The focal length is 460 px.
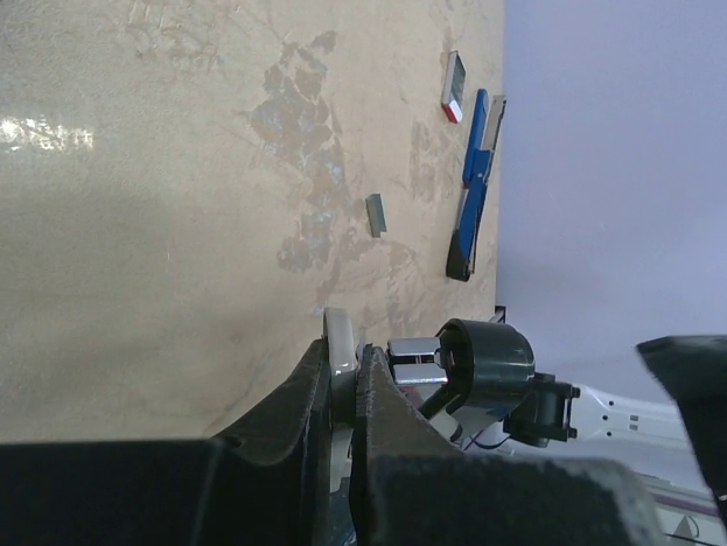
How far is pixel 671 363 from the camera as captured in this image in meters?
0.167

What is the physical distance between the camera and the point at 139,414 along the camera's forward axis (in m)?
0.210

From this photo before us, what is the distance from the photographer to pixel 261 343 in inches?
11.03

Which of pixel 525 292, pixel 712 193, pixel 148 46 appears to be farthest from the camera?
pixel 525 292

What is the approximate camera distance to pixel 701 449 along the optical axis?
0.641 feet

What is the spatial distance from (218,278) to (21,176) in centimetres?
10.2

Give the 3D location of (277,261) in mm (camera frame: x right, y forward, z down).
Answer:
(-54, 287, -7)

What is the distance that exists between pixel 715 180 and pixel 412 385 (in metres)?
0.769

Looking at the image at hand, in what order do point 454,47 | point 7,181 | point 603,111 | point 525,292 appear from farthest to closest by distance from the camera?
point 525,292
point 603,111
point 454,47
point 7,181

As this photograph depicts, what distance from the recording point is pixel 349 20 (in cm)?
34.1

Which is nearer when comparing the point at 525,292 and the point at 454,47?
the point at 454,47

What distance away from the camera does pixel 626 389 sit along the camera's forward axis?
772 millimetres

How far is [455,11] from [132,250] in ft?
1.658

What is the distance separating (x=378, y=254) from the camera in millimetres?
409

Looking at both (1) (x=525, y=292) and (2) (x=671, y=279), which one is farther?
(1) (x=525, y=292)

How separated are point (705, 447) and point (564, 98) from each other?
27.32 inches

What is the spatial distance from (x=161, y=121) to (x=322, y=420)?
0.551ft

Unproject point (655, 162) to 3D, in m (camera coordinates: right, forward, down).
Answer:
(0.461, 0.703, -0.174)

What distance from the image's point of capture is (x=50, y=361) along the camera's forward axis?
0.175 meters

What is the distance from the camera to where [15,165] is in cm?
16.1

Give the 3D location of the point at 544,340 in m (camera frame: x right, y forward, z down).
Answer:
(0.334, 0.831, 0.124)

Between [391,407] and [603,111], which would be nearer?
[391,407]

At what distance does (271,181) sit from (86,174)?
0.365ft
